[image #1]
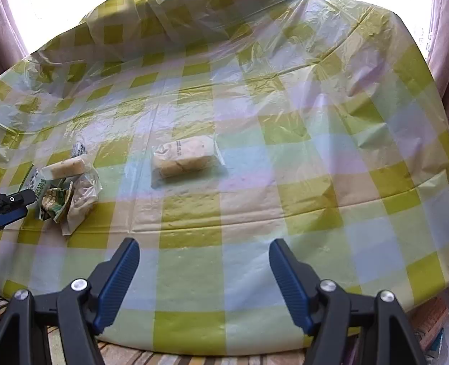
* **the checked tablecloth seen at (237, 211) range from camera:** 198mm
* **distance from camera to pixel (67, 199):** 193mm
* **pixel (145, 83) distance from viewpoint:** 388mm
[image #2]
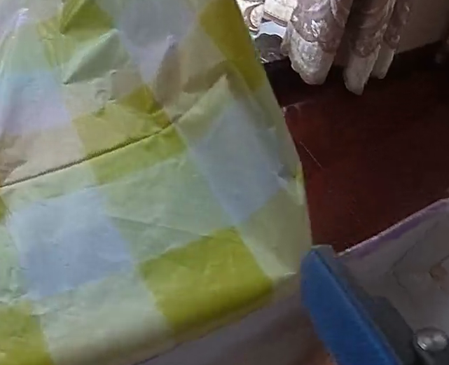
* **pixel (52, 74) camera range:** 283mm
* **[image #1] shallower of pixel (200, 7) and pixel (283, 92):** pixel (283, 92)
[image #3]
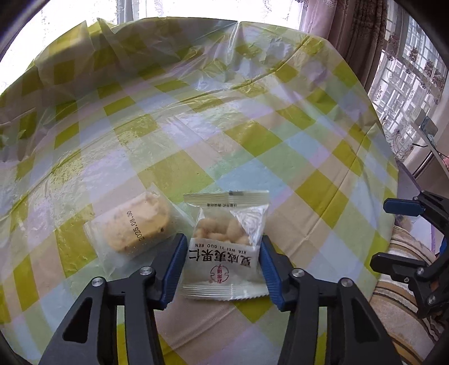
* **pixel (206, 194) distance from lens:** 126mm
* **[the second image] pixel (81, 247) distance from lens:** 213mm
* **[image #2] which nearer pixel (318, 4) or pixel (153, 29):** pixel (153, 29)
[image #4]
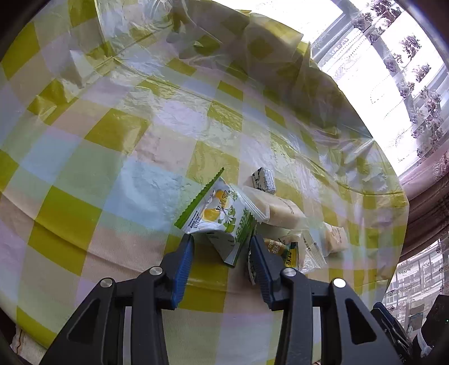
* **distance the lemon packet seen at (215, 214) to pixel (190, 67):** 326mm
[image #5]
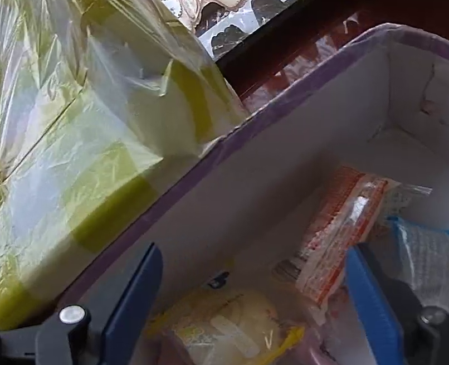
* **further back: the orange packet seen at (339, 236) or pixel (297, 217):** pixel (297, 217)
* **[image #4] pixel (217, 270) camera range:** 132mm
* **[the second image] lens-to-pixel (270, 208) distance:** 235mm
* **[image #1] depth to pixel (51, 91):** 416mm
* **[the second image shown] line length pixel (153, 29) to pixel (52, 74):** 82mm
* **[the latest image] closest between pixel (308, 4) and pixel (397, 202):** pixel (397, 202)
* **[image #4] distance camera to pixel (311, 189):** 264mm
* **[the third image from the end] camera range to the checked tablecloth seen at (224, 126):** 211mm
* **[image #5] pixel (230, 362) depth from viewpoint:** 193mm
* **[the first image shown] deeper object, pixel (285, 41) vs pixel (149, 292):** pixel (285, 41)
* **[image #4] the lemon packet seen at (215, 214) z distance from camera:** 109mm
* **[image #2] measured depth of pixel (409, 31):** 1291mm
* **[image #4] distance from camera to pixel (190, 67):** 280mm
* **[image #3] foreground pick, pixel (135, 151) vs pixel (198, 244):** pixel (198, 244)
